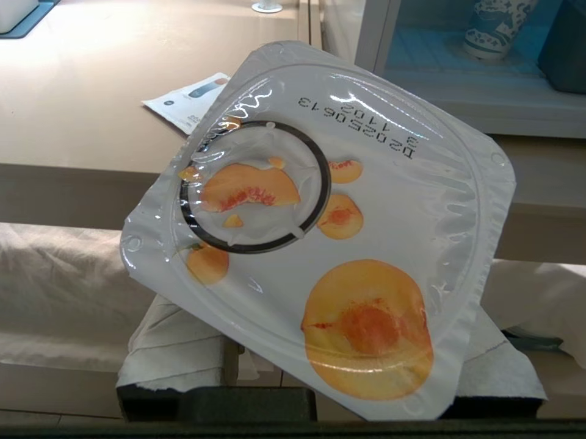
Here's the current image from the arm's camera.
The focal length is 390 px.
The camera is separated from the surface at (84, 359) by 74.7 cm.
The camera is separated from the surface at (60, 410) by 99.0 cm.
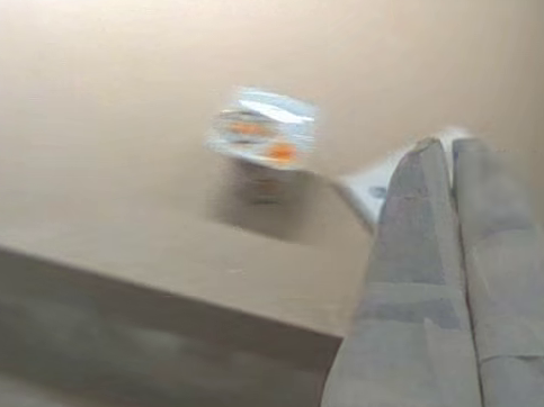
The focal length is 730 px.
The camera is separated from the cup near (261, 135) by 51.7 cm.
The camera is separated from the surface at (208, 28) by 65.6 cm.
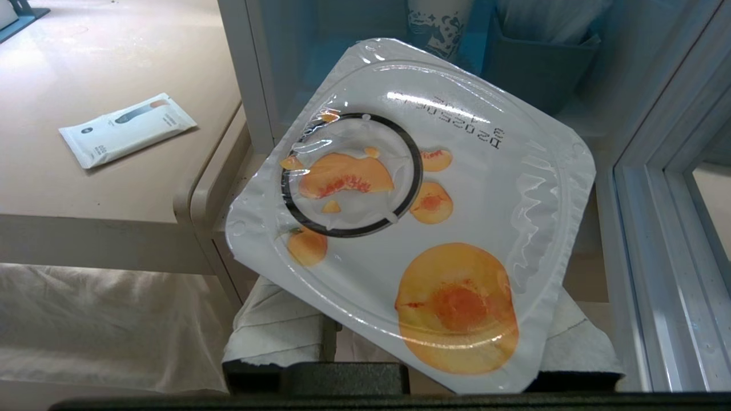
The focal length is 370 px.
The camera is separated from the surface at (69, 49) by 58.5 cm.
The camera is separated from the surface at (91, 32) by 63.0 cm.
